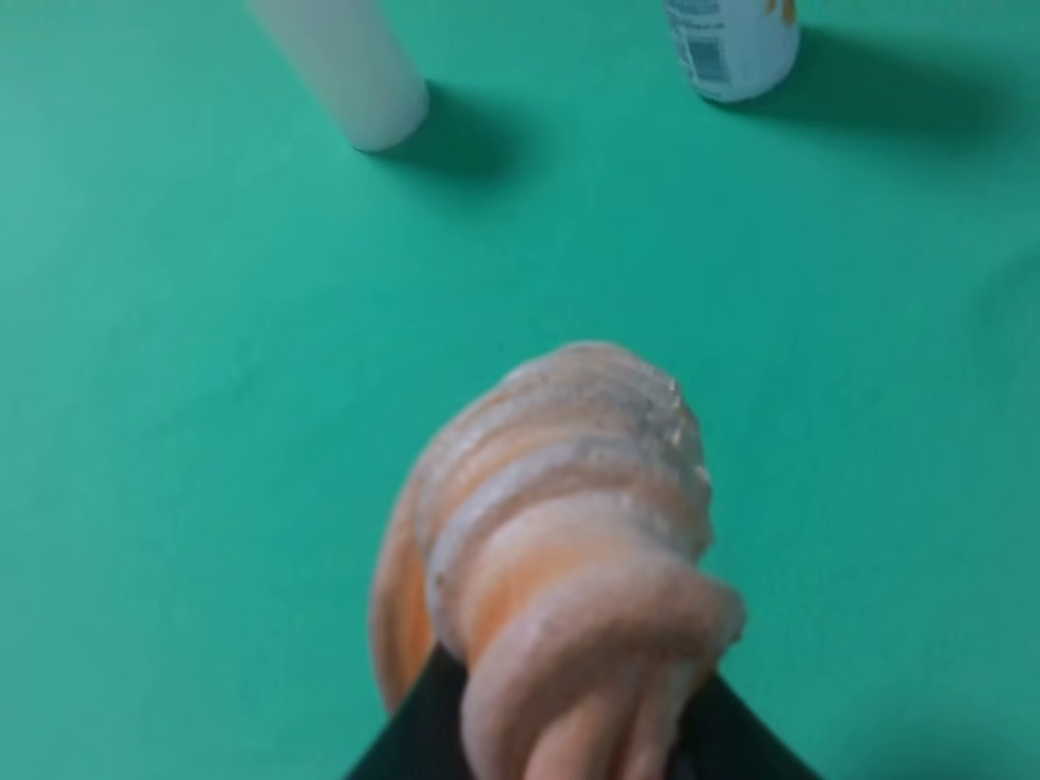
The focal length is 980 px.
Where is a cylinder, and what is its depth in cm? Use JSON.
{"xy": [343, 67], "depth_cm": 46.9}
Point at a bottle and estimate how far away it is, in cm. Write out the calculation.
Pixel: (730, 43)
Opposite edges: (678, 52), (797, 52)
Size in the image = 797 − 678 = 119 px
Real size ≈ 5.3 cm
Distance from the camera = focal length × real size / size in the image = 980 × 5.3 / 119 = 43.6 cm
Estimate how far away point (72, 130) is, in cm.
63.5
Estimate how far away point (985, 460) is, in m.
0.323
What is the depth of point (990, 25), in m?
0.416
